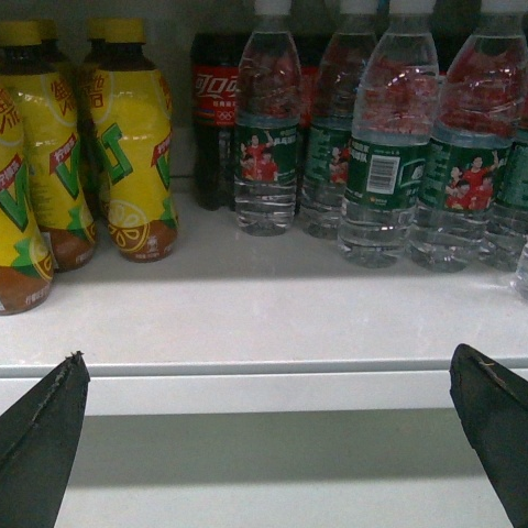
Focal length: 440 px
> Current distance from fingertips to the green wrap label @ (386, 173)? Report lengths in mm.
313
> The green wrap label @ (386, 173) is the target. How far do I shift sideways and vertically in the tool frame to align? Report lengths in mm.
right: 125; down: 42
